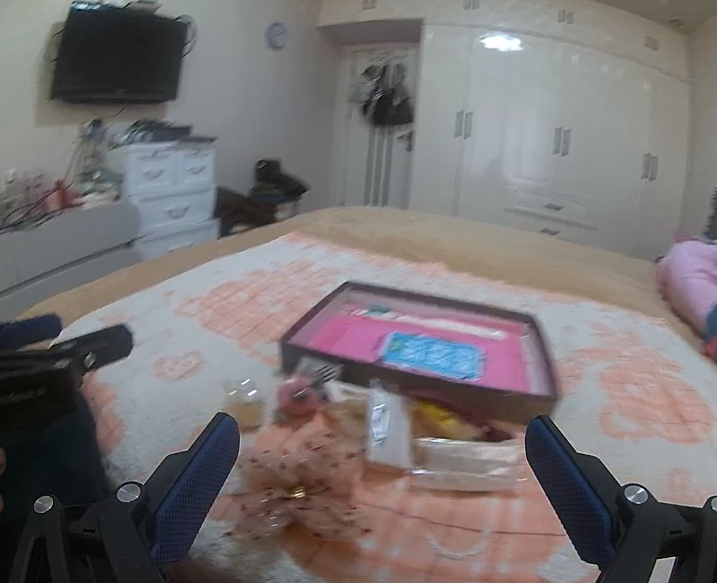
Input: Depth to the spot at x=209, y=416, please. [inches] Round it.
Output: 12
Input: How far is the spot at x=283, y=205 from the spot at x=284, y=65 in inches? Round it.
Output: 50
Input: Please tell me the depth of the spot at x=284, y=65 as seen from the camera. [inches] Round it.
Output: 97
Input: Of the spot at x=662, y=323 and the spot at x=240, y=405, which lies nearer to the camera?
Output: spot at x=240, y=405
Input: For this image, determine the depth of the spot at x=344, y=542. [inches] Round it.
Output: 8
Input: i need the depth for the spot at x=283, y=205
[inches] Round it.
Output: 99
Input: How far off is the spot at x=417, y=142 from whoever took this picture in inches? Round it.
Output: 107
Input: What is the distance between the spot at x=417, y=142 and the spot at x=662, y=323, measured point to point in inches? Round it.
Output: 98
